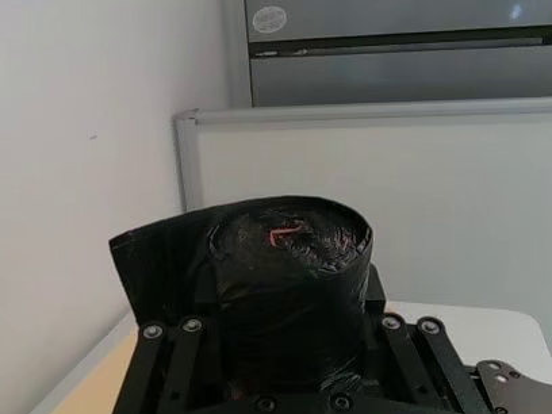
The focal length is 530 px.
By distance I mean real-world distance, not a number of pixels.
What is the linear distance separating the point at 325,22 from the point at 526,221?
579 millimetres

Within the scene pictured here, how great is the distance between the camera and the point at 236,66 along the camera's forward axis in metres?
1.112

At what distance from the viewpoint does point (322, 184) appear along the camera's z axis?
81.7 cm

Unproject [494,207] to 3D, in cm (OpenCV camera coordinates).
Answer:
(31.9, 0.1, 77.3)

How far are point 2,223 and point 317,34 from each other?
2.647 ft

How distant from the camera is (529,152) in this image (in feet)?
2.447

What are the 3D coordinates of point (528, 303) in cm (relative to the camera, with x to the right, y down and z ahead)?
(38.3, 14.7, 79.6)

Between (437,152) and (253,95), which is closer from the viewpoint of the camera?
(437,152)

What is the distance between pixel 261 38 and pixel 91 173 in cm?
63.1

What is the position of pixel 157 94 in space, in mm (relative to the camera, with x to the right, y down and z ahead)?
(-167, -159, 761)

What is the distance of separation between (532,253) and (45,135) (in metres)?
0.669

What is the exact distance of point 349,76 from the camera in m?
1.120

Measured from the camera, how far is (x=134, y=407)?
0.419 feet

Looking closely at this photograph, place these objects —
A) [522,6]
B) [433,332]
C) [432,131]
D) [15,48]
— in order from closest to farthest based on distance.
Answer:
[433,332] → [15,48] → [432,131] → [522,6]

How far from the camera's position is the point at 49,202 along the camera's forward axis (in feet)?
1.738

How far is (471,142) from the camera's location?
0.759 m

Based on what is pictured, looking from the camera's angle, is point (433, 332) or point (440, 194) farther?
point (440, 194)

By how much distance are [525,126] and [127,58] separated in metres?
0.540

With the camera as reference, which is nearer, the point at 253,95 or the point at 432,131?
the point at 432,131

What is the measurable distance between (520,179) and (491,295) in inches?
7.19

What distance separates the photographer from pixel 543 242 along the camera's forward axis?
2.530ft

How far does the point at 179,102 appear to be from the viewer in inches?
33.06

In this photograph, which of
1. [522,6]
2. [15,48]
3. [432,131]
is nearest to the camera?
[15,48]
